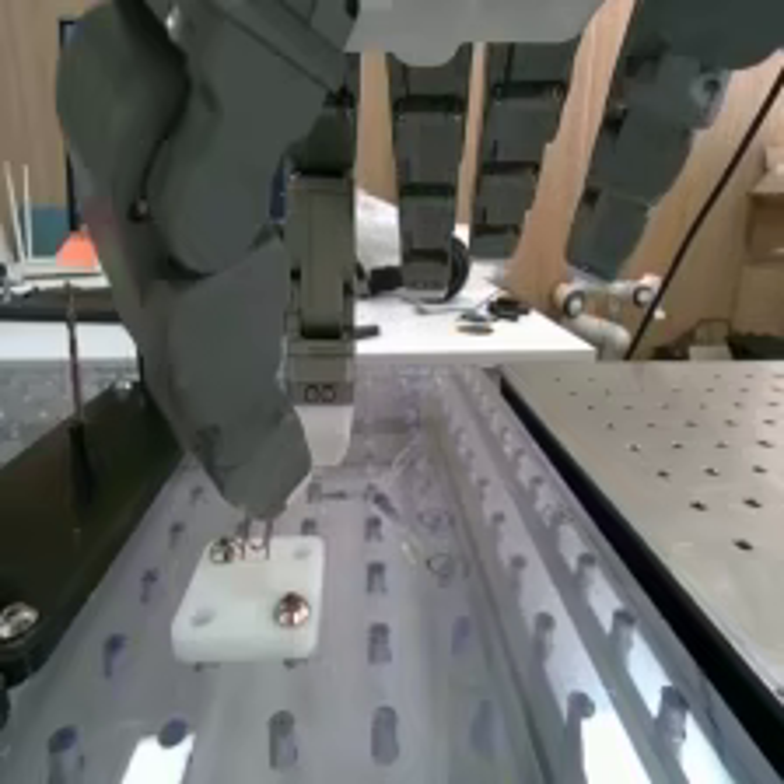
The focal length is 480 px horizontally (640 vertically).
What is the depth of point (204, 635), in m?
0.13
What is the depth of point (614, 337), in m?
2.44
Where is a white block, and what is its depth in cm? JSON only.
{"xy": [246, 617], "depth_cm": 13.2}
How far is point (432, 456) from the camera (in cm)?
23.6
